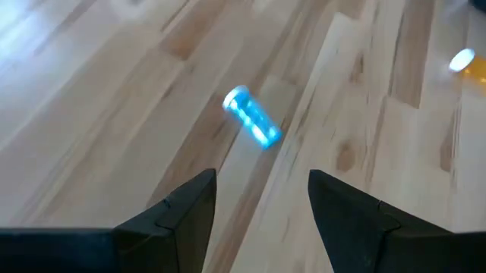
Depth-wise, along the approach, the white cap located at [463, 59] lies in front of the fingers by 9.0 inches.
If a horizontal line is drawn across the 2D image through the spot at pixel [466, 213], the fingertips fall above it.
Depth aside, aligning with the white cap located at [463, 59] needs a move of 10.5 inches right and 1.7 inches up.
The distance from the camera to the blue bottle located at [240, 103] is 9.4 inches.
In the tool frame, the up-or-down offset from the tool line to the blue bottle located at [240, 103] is 0.2 inches up.
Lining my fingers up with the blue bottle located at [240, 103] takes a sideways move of 0.6 inches left.
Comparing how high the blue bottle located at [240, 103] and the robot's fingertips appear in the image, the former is higher.
